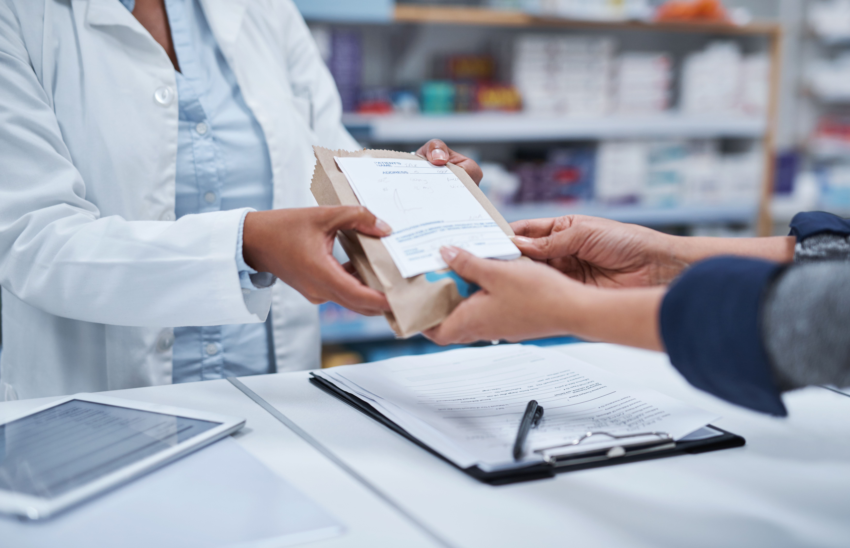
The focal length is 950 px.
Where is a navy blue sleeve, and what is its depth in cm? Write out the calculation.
Pixel: (723, 330)
Endpoints: (705, 260), (742, 405)
Span in pixels = sqrt((742 - 705)^2 + (405 - 260)^2) = 150 px
True span ≈ 9.3 cm
Depth = focal length * true span / span in pixels = 950 * 9.3 / 150 = 58.9 cm
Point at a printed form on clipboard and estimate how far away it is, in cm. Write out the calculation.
Pixel: (500, 396)
Endpoints: (316, 375), (717, 433)
Span in pixels = sqrt((717 - 316)^2 + (433 - 375)^2) = 405 px
True span ≈ 32.0 cm
Depth = focal length * true span / span in pixels = 950 * 32.0 / 405 = 75.1 cm
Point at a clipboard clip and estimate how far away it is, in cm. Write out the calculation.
Pixel: (607, 452)
Endpoints: (534, 452), (673, 440)
Span in pixels = sqrt((673 - 534)^2 + (452 - 440)^2) = 140 px
True span ≈ 9.8 cm
Depth = focal length * true span / span in pixels = 950 * 9.8 / 140 = 66.5 cm
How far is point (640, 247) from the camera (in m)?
0.85
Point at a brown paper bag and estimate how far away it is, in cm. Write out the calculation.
Pixel: (375, 257)
Endpoints: (319, 146), (441, 320)
Span in pixels = sqrt((441 - 319)^2 + (320 - 146)^2) = 213 px
True span ≈ 15.9 cm
Depth = focal length * true span / span in pixels = 950 * 15.9 / 213 = 70.9 cm
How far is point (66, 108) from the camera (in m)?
0.86
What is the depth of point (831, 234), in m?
0.78
